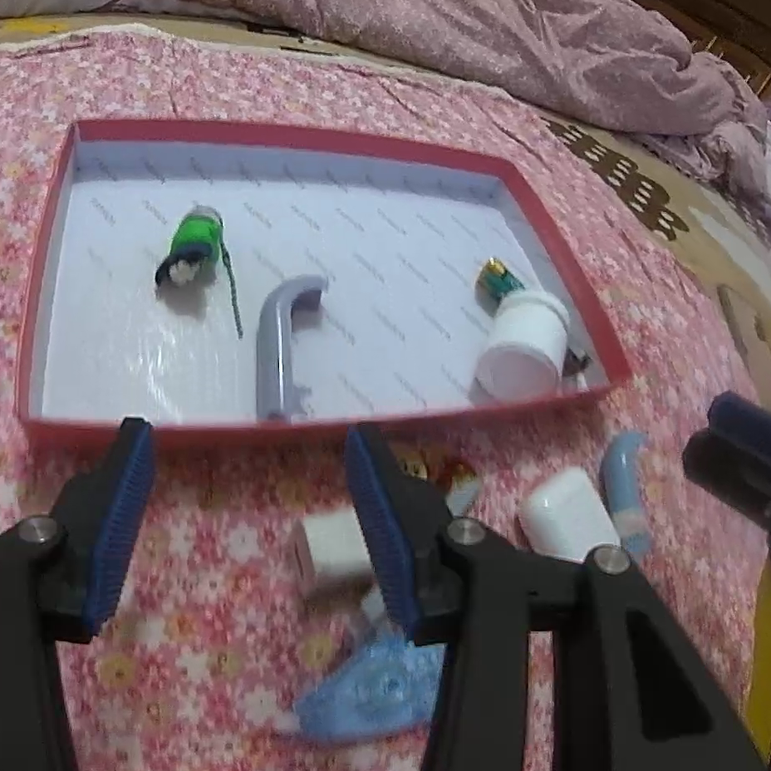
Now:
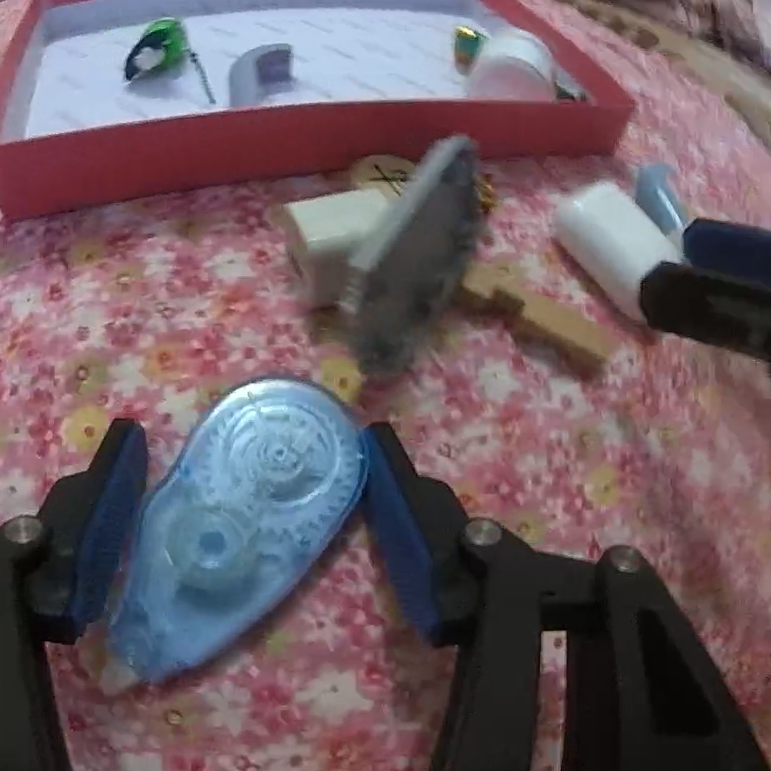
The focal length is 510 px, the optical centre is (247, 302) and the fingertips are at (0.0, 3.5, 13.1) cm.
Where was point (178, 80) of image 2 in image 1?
[208, 289]
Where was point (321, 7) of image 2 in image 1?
[360, 185]
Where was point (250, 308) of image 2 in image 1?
[255, 588]
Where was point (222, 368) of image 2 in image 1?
[228, 638]
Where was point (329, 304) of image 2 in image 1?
[319, 600]
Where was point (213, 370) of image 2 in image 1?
[221, 638]
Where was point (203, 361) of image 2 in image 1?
[213, 630]
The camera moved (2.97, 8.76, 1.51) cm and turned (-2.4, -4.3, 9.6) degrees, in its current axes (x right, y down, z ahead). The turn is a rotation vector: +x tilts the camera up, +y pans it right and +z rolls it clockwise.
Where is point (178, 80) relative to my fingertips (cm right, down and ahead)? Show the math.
Match in image 1: (208, 289)
Lens distortion: too large to triangulate
Estimated depth ≈ 21.6 cm
Right of the camera ≈ -3.2 cm
Down from the camera ≈ -10.2 cm
Offset = (right, down, depth) − fingertips = (-3.2, -10.2, 21.6) − (0.0, 3.5, 13.1) = (-3.2, -13.7, 8.5) cm
Would the fingertips close on that exact spot? no
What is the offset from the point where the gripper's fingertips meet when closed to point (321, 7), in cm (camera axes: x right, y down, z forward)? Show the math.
Match in image 1: (360, 185)
Lens distortion: too large to triangulate
Estimated depth ≈ 27.6 cm
Right of the camera ≈ 4.6 cm
Down from the camera ≈ -18.3 cm
Offset = (right, down, depth) − fingertips = (4.6, -18.3, 27.6) − (0.0, 3.5, 13.1) = (4.6, -21.8, 14.5) cm
Would the fingertips close on that exact spot? no
